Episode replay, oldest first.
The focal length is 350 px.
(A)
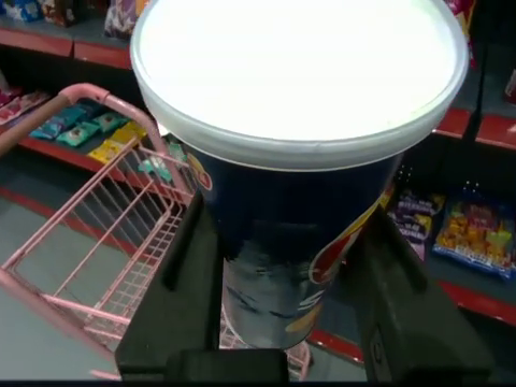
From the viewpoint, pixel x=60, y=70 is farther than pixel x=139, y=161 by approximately 320 mm.
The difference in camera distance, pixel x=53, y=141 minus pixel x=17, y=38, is 254 mm.
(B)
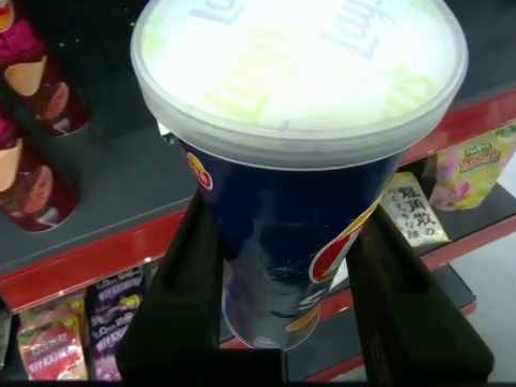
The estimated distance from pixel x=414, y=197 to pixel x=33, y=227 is 739 mm.
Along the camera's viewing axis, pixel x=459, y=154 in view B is 695 mm out.
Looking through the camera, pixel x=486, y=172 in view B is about 726 mm away.
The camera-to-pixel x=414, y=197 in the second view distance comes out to 795 mm.
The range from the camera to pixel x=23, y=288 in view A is 536 mm.
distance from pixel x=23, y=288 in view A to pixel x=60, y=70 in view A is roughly 1174 mm
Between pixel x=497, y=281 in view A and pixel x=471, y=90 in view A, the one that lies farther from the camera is pixel x=497, y=281 in view A.
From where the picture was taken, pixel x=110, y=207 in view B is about 350 mm away.
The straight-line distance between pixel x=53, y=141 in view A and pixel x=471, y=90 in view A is 1263 mm.
